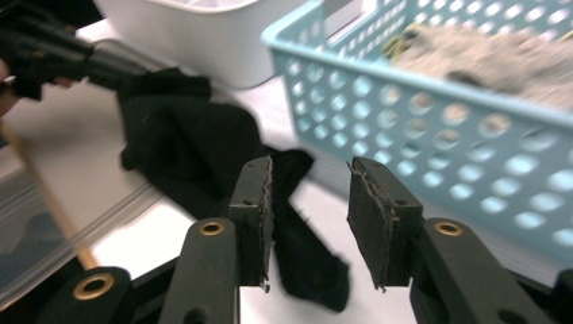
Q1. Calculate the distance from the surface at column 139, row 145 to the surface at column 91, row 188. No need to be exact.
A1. approximately 7 centimetres

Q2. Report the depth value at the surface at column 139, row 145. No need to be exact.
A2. approximately 19 centimetres

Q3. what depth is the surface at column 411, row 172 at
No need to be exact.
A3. approximately 17 centimetres

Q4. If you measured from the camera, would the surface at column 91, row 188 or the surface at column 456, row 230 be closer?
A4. the surface at column 456, row 230

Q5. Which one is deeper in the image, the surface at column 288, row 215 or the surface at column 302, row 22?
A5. the surface at column 302, row 22

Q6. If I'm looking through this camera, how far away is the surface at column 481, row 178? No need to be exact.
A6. approximately 14 centimetres

